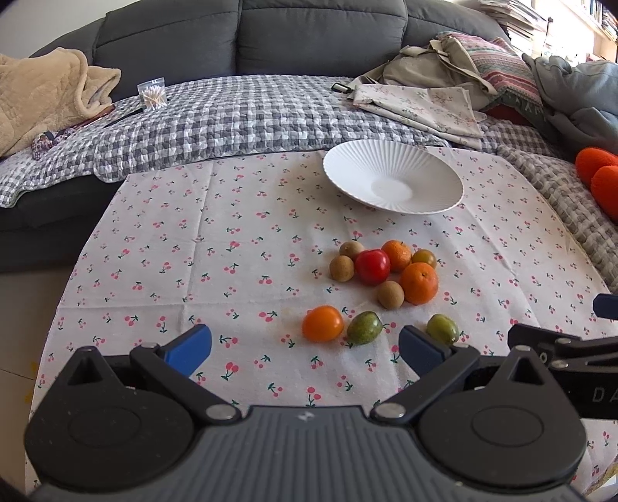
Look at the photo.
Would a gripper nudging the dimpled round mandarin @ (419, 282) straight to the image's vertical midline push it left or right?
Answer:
left
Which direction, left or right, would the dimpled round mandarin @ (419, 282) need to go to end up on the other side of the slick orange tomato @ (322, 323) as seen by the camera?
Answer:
left
